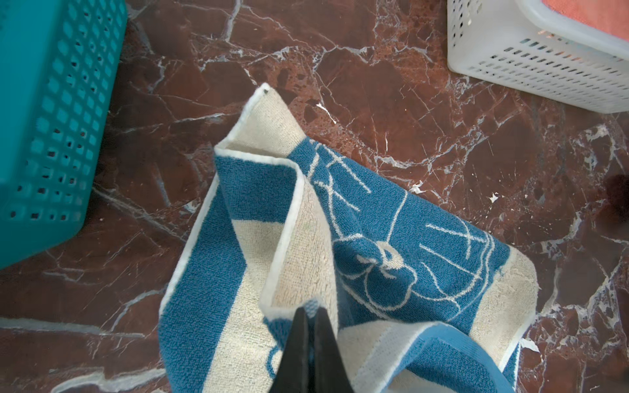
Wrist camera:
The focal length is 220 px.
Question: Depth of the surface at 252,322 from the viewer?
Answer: Estimated at 6.9 in.

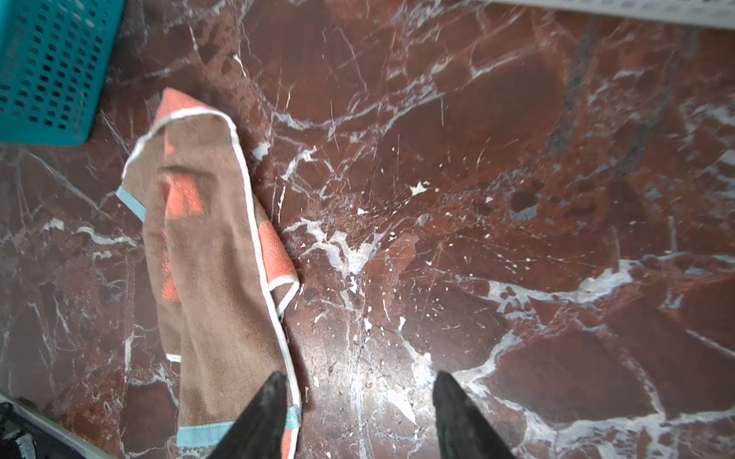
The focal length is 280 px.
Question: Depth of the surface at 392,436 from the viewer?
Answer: Estimated at 8.9 in.

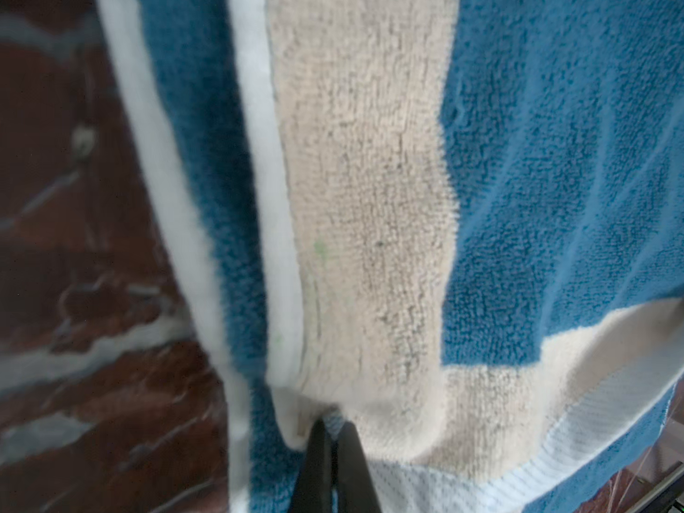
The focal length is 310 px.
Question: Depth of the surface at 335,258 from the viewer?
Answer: Estimated at 3.2 in.

